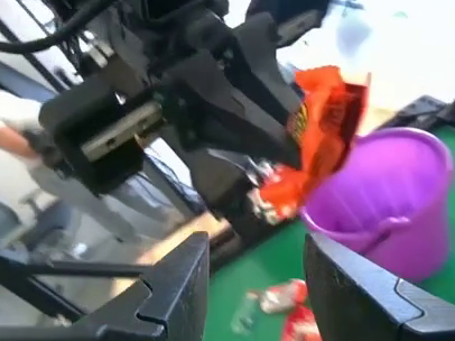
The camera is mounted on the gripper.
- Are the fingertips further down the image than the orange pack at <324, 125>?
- yes
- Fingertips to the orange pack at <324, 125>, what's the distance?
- 0.073 m
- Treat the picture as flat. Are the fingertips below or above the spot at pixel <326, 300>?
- above
